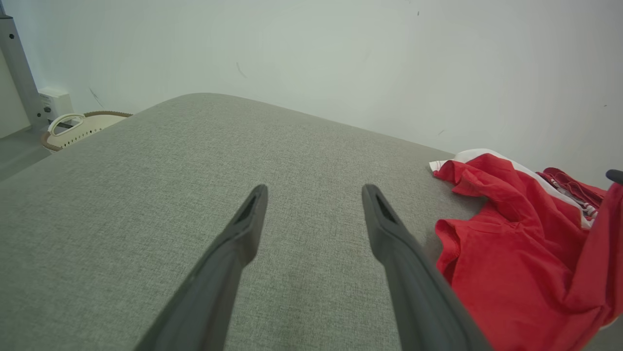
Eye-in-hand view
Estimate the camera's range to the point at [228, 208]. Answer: Roughly 21.7 cm.
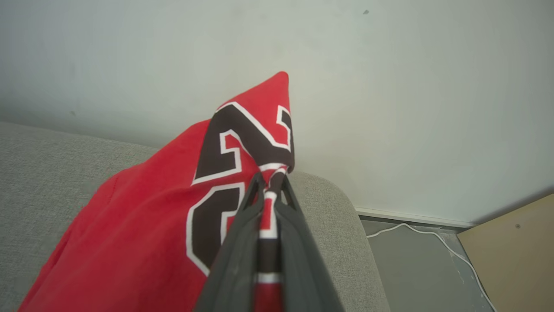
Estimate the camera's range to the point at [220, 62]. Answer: Roughly 32.8 cm.
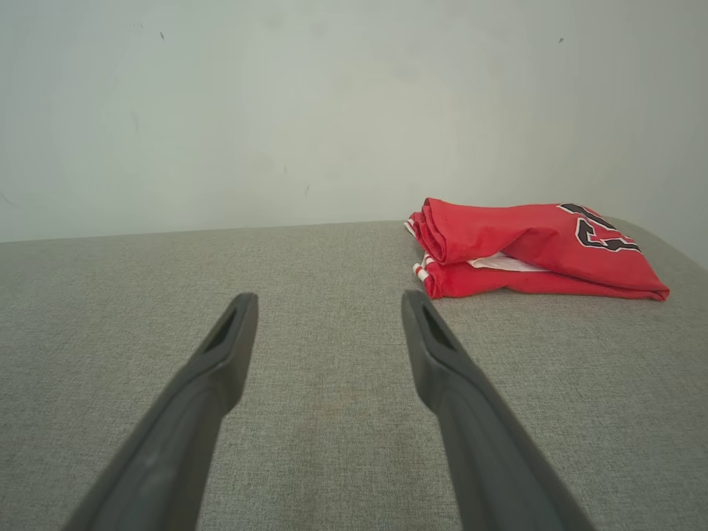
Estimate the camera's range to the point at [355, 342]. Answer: Roughly 26.5 cm.
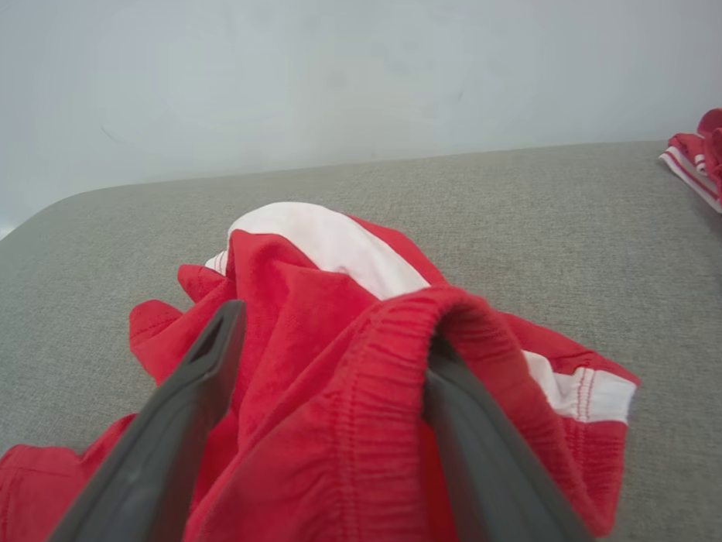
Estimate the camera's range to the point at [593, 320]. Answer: Roughly 18.9 cm.
